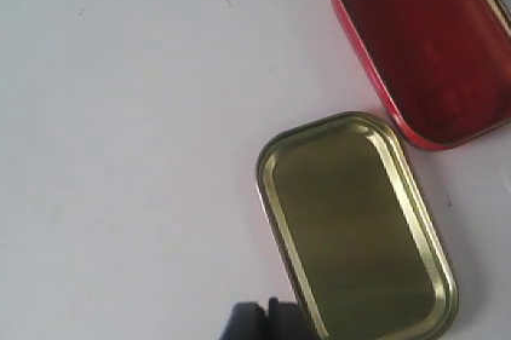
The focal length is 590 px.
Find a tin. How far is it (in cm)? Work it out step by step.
Pixel: (362, 255)
Edge pixels: (284, 264), (426, 211)
Span in the image = sqrt((426 - 284)^2 + (264 - 211)^2) = 152 px
Real span: about 8.6 cm
Distance = focal length * real span / span in the image = 590 * 8.6 / 152 = 33.4 cm
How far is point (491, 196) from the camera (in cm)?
34.1
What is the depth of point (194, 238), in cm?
34.1
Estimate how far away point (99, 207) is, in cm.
34.6
